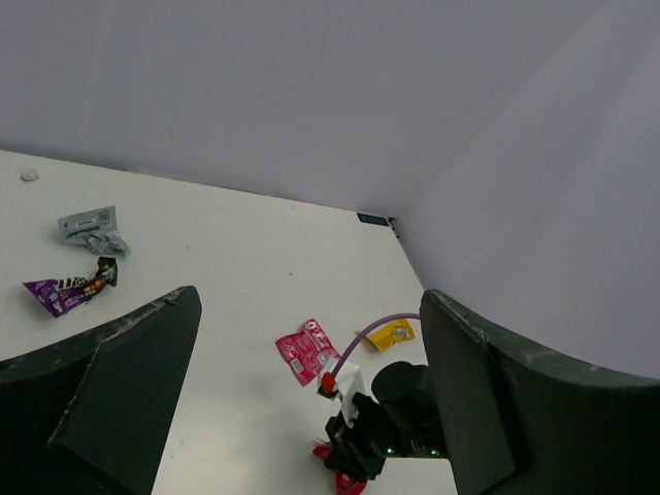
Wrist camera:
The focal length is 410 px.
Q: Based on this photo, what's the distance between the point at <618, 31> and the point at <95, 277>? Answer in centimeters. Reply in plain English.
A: From the point at <618, 31> to the point at <95, 277> it is 101 centimeters.
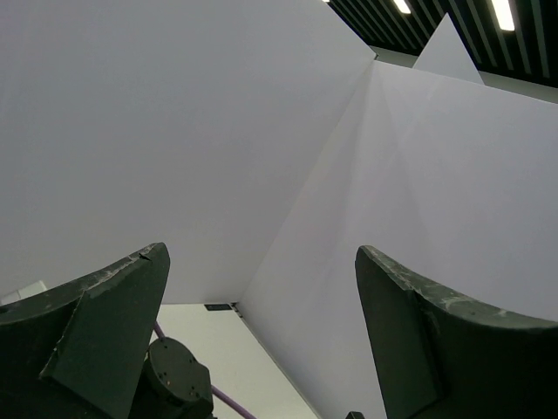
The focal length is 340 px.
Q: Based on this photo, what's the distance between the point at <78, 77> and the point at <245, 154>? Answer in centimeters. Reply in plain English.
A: From the point at <78, 77> to the point at <245, 154> it is 44 centimeters.
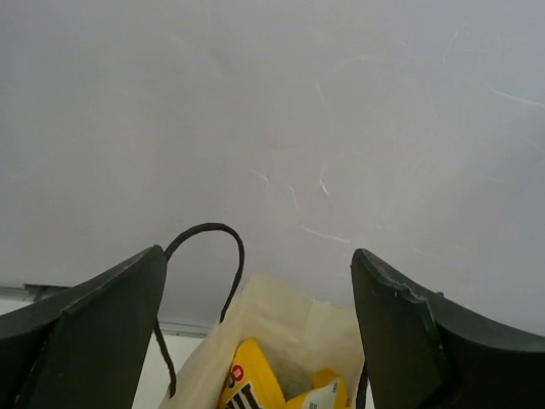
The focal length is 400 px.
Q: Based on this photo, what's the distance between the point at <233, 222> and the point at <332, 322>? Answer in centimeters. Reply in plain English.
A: From the point at <233, 222> to the point at <332, 322> it is 20 centimeters.
